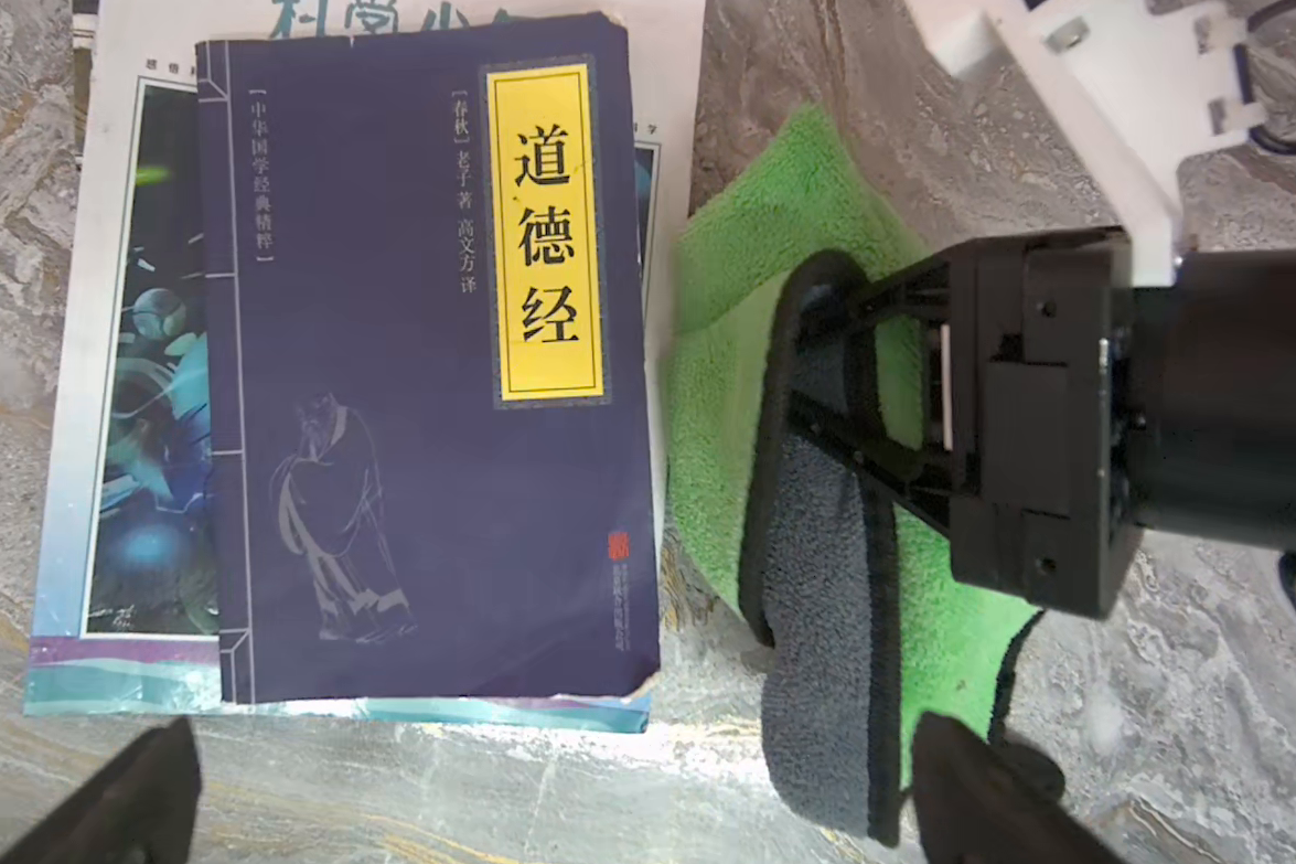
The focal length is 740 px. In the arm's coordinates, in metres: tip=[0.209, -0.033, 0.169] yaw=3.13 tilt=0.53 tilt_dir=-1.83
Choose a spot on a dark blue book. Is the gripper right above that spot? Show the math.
Dark blue book: at (434, 539)
Going straight down, the gripper lands at: (496, 540)
Gap right in the image ≈ -0.018 m
Gap up in the image ≈ 0.001 m
Image right, in the arm's axes = (cos(yaw), sin(yaw)) = (cos(3.13), sin(3.13)) = (-1.000, 0.012)
Image up, in the arm's axes = (-sin(yaw), cos(yaw)) = (-0.012, -1.000)
Move = gap right × image right + gap up × image up = -0.018 × (-1.000, 0.012) + 0.001 × (-0.012, -1.000) = (0.018, -0.001) m
Target = tip + move = (0.209, -0.033) + (0.018, -0.001) = (0.227, -0.034) m
Length of the move = √(0.018² + (-0.001)²) = 0.018 m
Lined up (within 0.02 m)? 0.018 < 0.02, so yes
